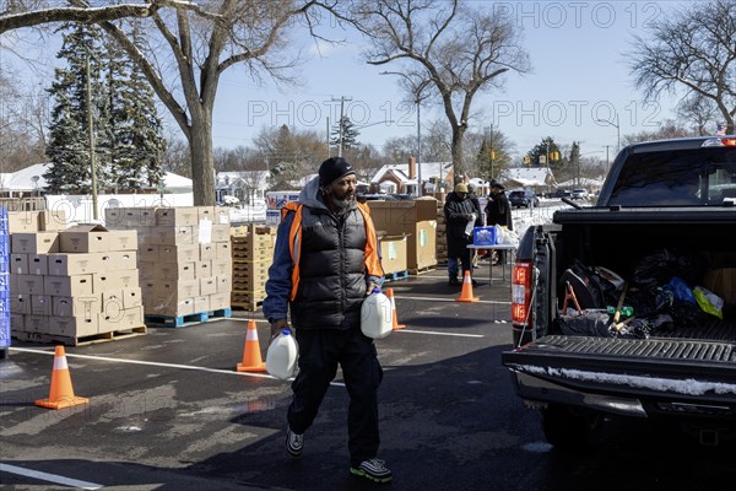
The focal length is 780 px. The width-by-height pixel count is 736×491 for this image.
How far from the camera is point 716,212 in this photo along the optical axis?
4652 mm

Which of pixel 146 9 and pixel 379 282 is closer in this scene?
pixel 379 282

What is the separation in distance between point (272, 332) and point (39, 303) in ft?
20.8

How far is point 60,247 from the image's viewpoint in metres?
10.5

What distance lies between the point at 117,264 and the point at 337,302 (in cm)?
623

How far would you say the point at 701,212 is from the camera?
15.5 ft

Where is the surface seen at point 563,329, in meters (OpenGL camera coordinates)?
(1.31, -0.56, -5.20)

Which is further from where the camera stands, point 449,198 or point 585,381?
point 449,198

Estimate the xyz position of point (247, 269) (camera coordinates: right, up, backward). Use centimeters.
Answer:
(-201, -40, -1289)

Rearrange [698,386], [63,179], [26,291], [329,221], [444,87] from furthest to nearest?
[63,179] > [444,87] > [26,291] > [329,221] > [698,386]

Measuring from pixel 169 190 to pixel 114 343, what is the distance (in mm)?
56153

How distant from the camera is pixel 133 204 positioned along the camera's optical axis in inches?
1937

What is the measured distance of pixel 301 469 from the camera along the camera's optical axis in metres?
5.34

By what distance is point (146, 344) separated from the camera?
33.4 ft

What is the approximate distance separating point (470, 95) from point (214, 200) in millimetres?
19397

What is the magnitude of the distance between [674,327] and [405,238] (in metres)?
11.7

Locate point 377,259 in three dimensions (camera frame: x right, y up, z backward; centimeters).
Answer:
(6, -10, -542)

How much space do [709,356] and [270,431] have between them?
11.4 feet

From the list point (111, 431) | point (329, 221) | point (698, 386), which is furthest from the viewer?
point (111, 431)

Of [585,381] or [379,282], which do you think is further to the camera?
[379,282]

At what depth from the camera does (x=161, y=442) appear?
6074 mm

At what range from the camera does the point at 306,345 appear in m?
5.16

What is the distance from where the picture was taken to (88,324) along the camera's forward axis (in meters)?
10.1
